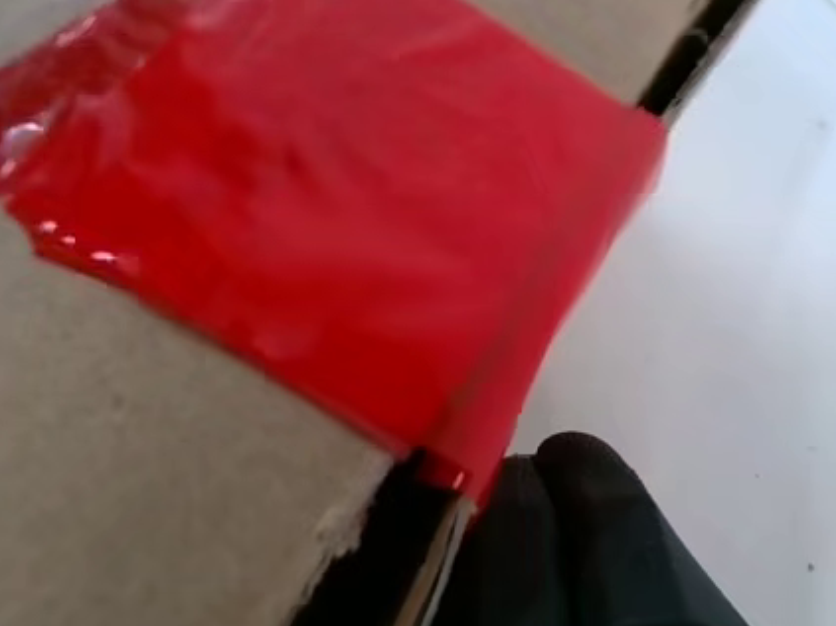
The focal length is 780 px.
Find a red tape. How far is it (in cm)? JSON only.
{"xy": [287, 143], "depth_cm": 6.7}
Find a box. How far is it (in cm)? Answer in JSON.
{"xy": [159, 571], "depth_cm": 5.3}
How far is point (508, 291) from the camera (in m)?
0.07
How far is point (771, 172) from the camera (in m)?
0.19
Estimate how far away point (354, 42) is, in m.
0.07
